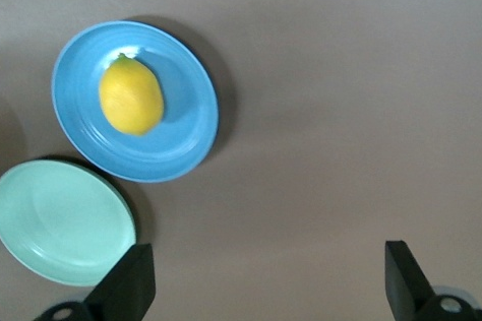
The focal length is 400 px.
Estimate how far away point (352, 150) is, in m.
0.473
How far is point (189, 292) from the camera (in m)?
0.573
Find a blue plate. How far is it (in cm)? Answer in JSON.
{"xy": [187, 134], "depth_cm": 47.5}
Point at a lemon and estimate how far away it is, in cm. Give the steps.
Position in the image: (132, 95)
Edges: (104, 73), (157, 122)
Span in the image = sqrt((157 - 104)^2 + (122 - 73)^2) = 72 px
Actual span ≈ 7.6 cm
Distance = focal length * actual span / span in the image = 400 * 7.6 / 72 = 42.2 cm
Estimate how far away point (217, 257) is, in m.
0.547
